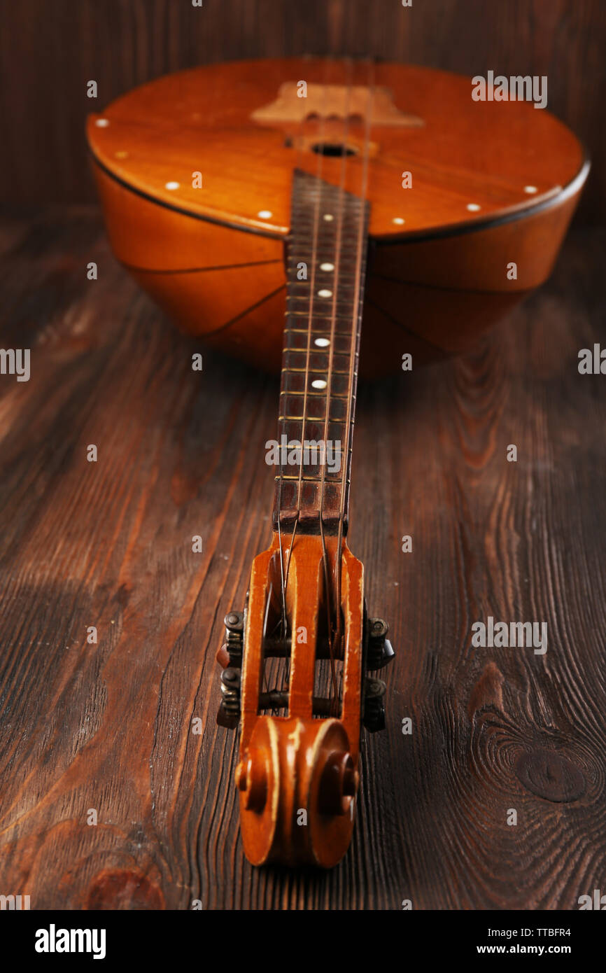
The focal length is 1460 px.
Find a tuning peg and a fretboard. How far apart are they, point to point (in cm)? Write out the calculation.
Tuning peg: pixel (229, 698), depth ≈ 54.7 cm
Fretboard: pixel (320, 354), depth ≈ 64.5 cm
Offset across the image ≈ 14.3 cm
Depth offset = 64.5 − 54.7 = 9.8 cm
Distance = √(offset across the image² + depth offset²) = √(14.3² + 9.8²) = 17.3 cm
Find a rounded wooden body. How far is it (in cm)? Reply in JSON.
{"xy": [418, 229], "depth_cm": 69.8}
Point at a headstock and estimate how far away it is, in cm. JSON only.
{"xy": [301, 696], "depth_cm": 53.6}
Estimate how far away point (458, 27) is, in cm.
97.7
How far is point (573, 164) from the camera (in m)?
0.765
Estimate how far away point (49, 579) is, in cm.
67.4
